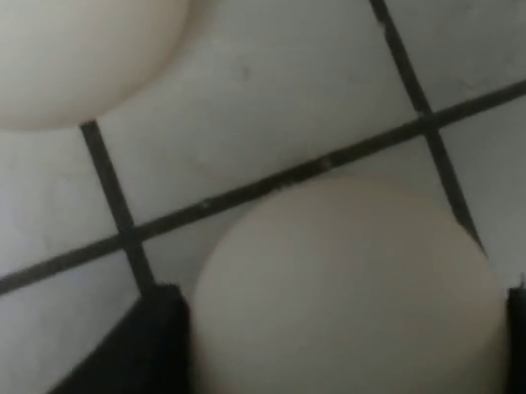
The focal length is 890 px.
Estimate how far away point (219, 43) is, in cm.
13.5
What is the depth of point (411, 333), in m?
0.098
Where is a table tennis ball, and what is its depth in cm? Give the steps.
Position in the image: (351, 310)
Endpoints: (193, 327), (505, 327)
Apparent span = 505 - 193 = 312 px
Physical span ≈ 3.7 cm
Depth = focal length × physical span / apparent span = 890 × 3.7 / 312 = 10.6 cm
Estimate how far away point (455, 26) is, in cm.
14.2
